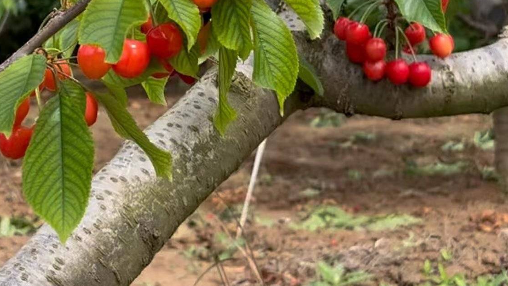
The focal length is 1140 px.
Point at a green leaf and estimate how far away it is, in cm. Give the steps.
Location: (59, 160)
Edge pixels: (59, 236), (66, 81)
Apparent span = √((66 - 59)² + (236 - 81)²) = 155 px
Actual span ≈ 10.1 cm
Distance from the camera = focal length · actual span / apparent span = 1140 · 10.1 / 155 = 74.3 cm
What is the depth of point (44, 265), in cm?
92.2
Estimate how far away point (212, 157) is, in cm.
102.5
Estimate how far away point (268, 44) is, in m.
0.727
